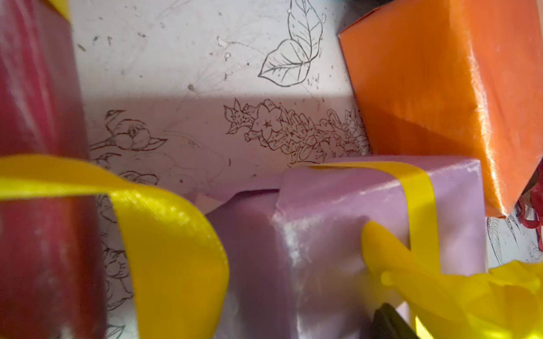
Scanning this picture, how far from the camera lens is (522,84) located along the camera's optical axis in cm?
17.3

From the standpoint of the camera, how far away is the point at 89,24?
0.392 feet

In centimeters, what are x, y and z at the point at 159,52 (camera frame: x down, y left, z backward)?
(-5.2, 5.2, -13.3)

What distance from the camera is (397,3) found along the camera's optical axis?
0.154m

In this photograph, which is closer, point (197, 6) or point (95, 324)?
point (95, 324)

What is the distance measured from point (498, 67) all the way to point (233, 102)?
154 millimetres

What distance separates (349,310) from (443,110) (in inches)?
4.88

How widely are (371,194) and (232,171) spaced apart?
0.080 m

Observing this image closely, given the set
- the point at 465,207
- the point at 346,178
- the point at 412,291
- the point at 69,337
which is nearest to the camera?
the point at 69,337

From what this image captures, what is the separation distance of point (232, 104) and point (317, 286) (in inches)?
4.02

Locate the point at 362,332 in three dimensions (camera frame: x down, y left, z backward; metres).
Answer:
(0.049, -0.029, -0.089)

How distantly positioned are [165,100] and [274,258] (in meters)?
0.093

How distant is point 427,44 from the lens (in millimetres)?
148

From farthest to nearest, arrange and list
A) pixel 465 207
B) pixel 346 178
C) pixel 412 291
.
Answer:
pixel 465 207 > pixel 346 178 > pixel 412 291

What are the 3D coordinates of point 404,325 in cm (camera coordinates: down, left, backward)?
(4.4, -4.1, -8.4)

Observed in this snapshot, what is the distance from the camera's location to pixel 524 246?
14.91 inches

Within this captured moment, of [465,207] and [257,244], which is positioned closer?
[257,244]

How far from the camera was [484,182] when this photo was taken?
152 mm

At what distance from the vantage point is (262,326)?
0.272 feet

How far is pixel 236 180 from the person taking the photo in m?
0.152

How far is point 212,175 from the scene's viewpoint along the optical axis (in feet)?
0.477

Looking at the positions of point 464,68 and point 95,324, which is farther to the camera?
point 464,68

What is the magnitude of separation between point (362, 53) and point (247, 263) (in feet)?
0.508
